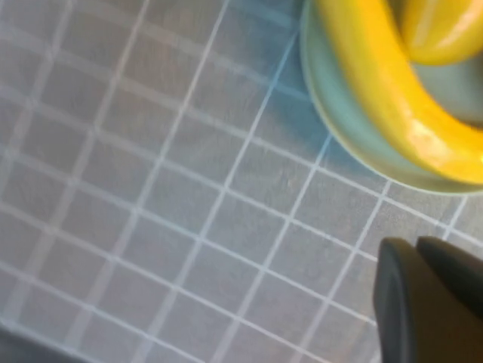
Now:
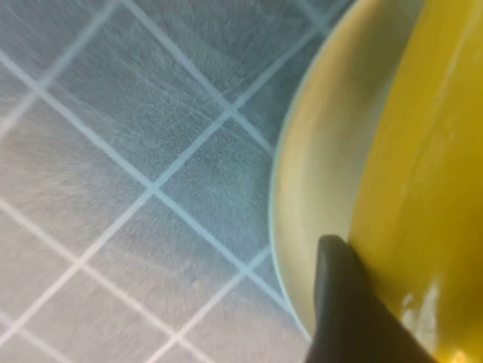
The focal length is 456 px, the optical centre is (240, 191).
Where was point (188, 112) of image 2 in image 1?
[252, 89]
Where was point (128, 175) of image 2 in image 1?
[234, 133]
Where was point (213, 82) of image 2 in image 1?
[259, 69]
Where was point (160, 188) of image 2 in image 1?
[252, 134]
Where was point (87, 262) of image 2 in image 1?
[228, 188]
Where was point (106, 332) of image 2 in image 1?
[250, 226]
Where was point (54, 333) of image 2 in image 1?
[224, 235]
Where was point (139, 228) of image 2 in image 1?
[248, 160]
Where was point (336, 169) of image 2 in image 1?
[339, 87]
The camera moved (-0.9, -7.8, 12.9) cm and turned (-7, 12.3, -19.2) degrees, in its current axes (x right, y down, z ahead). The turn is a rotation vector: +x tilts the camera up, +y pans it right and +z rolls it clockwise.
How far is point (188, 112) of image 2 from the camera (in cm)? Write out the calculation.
Same point in image 1: (252, 89)
Lens distortion: small
Without the rotation = (252, 89) rotated by (7, -12.3, 19.2) degrees = (198, 22)
Parallax in y = 22 − 112 = -90 px
Pixels from centre = 22 − 191 = -169 px
Depth = (focal length × move down − pixels from centre × move ahead) / parallax = (456 × (-7.8) − (-169) × 12.9) / (-90) = (-3556.8 − (-2180.1)) / (-90) = -1376.7 / (-90) = 15.3 cm
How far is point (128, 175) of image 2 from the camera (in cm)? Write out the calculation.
Same point in image 1: (234, 133)
Lens distortion: small
Without the rotation = (234, 133) rotated by (7, -12.3, 19.2) degrees = (165, 59)
Parallax in y = 59 − 175 = -116 px
Pixels from centre = 59 − 191 = -132 px
Depth = (focal length × move down − pixels from centre × move ahead) / parallax = (456 × (-7.8) − (-132) × 12.9) / (-116) = (-3556.8 − (-1702.8)) / (-116) = -1854 / (-116) = 16.0 cm
